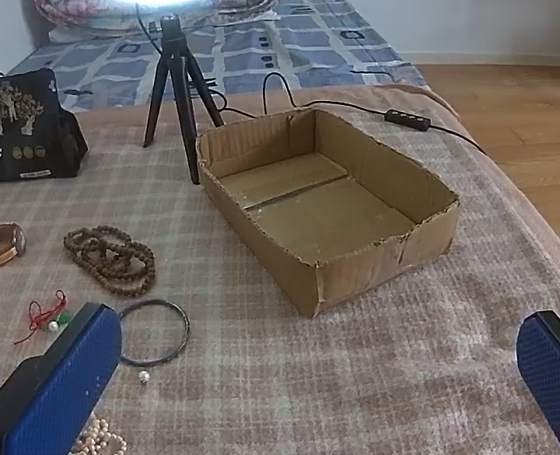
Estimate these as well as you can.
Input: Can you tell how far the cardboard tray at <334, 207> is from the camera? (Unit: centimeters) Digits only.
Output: 50.7
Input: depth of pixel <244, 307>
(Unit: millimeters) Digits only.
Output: 408
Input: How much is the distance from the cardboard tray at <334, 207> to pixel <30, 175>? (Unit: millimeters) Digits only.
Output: 407
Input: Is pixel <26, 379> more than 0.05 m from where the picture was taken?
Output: Yes.
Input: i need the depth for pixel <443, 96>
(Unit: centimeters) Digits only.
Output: 161.0
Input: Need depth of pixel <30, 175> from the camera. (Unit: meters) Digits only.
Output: 0.586
